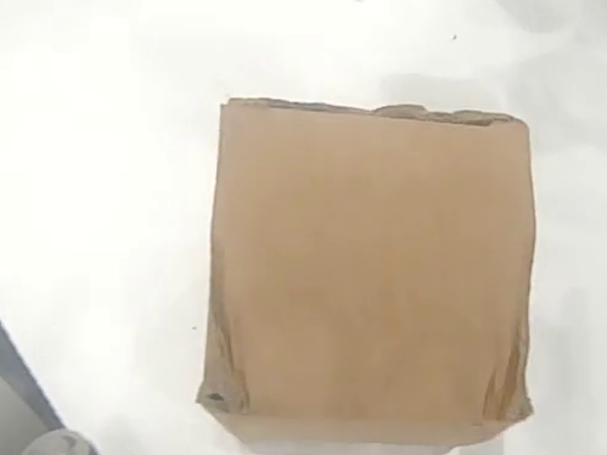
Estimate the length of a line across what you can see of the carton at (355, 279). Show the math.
Actual size ~ 6.8 cm
Endpoints: (210, 273), (530, 288)
Size in pixels = sqrt((530 - 210)**2 + (288 - 273)**2) = 320 px
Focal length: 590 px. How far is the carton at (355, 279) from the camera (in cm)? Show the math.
Depth = focal length * actual size / size in pixels = 590 * 6.8 / 320 = 12.5 cm
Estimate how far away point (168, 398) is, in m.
0.207
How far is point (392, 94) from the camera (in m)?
0.253
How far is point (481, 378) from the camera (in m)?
0.124
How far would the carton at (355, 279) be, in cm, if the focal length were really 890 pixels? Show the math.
Depth = focal length * actual size / size in pixels = 890 * 6.8 / 320 = 18.9 cm
